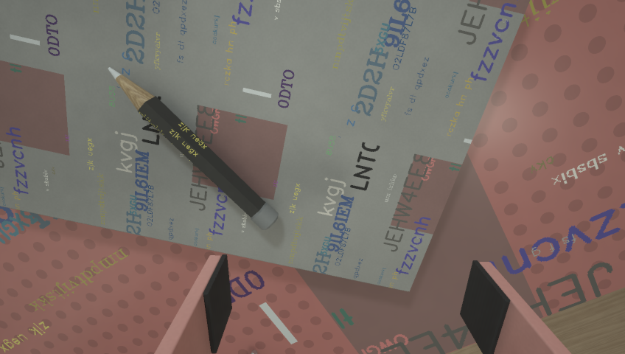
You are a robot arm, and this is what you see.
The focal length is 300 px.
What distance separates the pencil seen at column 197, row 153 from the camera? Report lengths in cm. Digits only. 13
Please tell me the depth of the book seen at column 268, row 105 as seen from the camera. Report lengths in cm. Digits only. 13
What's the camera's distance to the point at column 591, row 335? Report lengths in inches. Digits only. 54
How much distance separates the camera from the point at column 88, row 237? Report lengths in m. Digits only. 0.17
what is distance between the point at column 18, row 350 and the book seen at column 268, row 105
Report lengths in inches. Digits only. 10
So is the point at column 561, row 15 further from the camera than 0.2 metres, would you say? No
